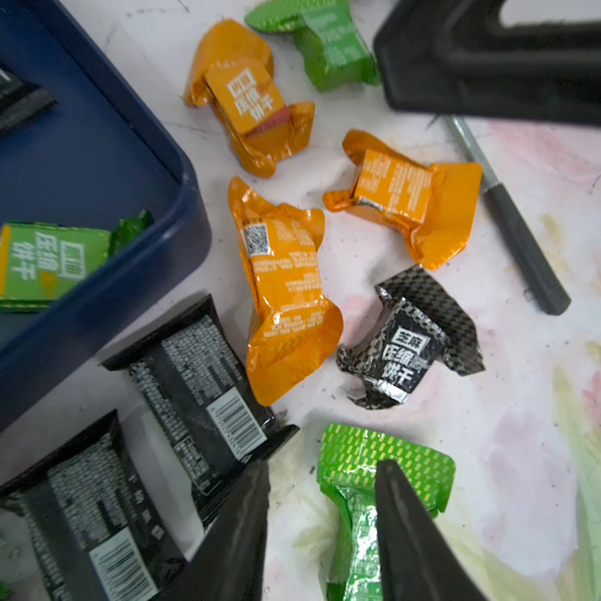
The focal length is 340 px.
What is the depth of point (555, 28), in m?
0.058
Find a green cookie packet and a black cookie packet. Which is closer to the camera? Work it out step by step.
Green cookie packet: at (310, 13), depth ≈ 20.2 cm
Black cookie packet: at (422, 330), depth ≈ 17.3 cm
Comparison: 17.3 < 20.2
Answer: black cookie packet
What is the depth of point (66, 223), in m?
0.167
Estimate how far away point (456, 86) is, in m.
0.065
